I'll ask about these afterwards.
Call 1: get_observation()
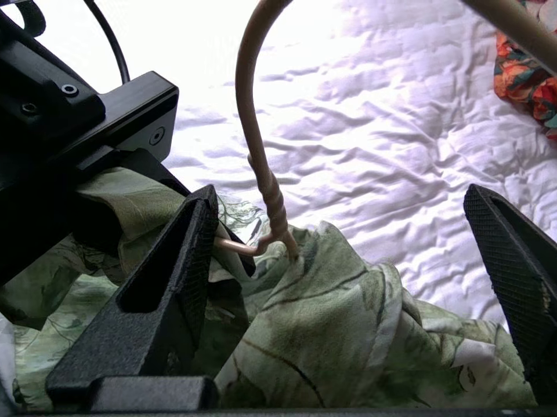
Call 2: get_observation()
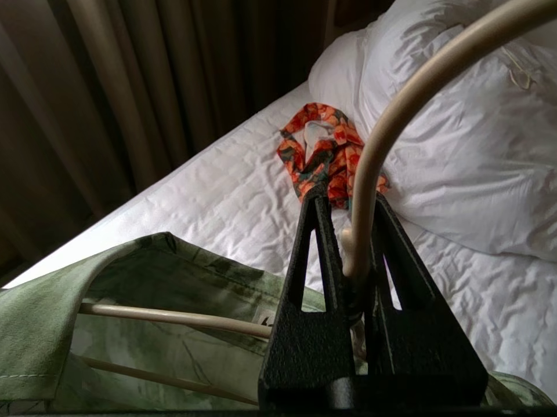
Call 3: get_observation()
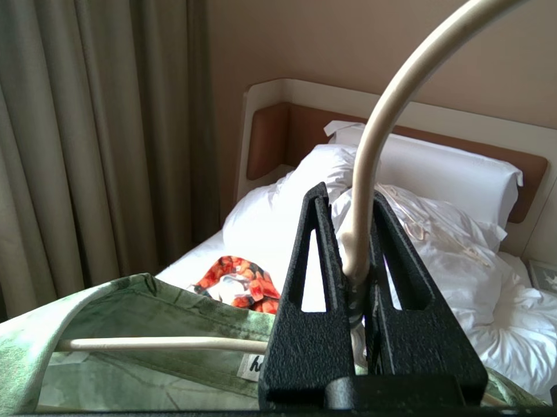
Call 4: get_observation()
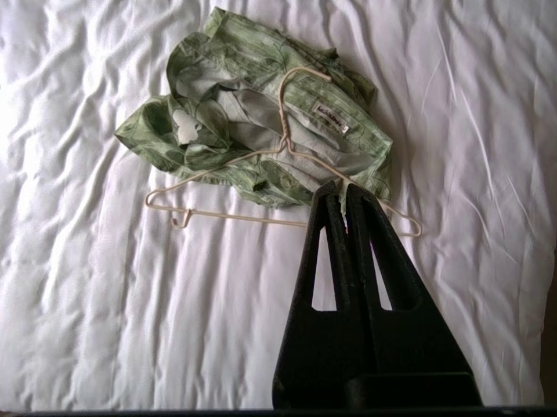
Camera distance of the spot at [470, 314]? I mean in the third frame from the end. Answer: 30.2 inches
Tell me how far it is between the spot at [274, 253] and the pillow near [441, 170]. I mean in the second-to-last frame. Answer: 25.5 inches
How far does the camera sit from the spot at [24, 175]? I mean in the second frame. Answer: 63.1 inches
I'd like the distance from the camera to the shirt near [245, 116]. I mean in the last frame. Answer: 19.5 inches
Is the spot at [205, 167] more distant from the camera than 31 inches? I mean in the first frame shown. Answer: nope
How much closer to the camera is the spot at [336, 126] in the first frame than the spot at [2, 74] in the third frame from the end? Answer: 30.0 inches
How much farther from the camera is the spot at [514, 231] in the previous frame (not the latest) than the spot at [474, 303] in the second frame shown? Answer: 27.6 inches
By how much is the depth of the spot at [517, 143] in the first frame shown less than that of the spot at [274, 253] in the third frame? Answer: 16.4 inches
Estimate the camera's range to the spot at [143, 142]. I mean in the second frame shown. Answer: 65.7 inches
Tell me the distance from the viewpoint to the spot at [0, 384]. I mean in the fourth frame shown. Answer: 23.0 inches
